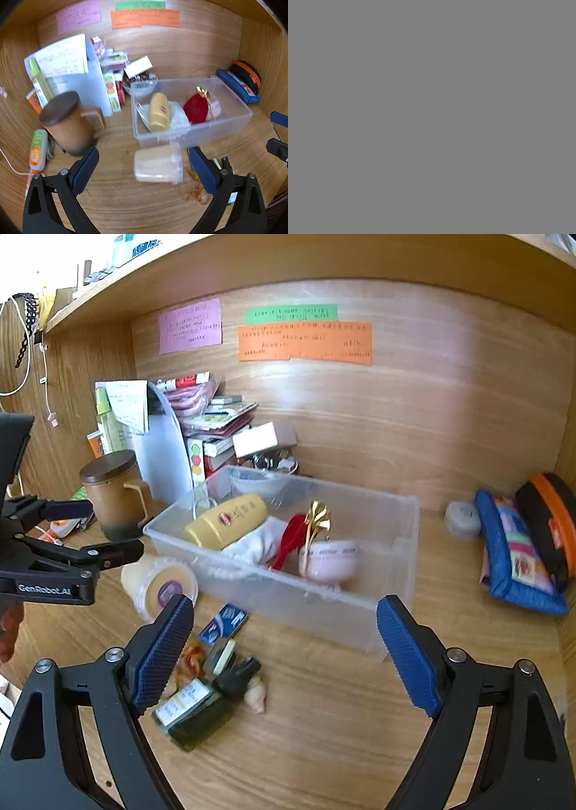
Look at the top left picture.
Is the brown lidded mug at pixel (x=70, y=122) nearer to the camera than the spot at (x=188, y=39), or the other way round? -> The brown lidded mug at pixel (x=70, y=122).
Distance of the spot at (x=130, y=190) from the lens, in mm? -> Somewhere near 161 mm.
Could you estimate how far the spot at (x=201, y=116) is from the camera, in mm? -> The spot at (x=201, y=116) sits about 209 mm away.
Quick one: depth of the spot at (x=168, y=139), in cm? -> 17.1 cm or so.
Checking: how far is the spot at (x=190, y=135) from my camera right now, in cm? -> 17.3 cm or so.
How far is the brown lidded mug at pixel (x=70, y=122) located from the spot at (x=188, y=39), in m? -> Just about 0.402 m.
